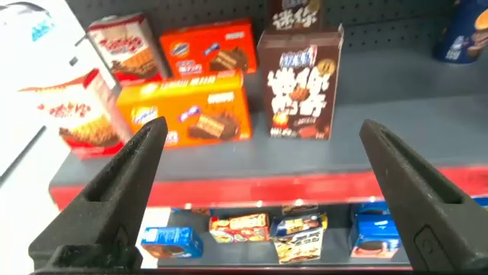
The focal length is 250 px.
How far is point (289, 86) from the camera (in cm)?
31.1
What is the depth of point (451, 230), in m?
0.065
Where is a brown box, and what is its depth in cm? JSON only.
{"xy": [300, 84], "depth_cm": 30.5}
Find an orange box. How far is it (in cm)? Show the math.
Location: (183, 111)
Edges: (127, 120), (247, 104)
Apparent size = √((247 - 127)² + (120 - 104)²) = 121 px
Physical size ≈ 17.2 cm
Distance = focal length × physical size / apparent size = 250 × 17.2 / 121 = 35.5 cm
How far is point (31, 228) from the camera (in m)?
1.264
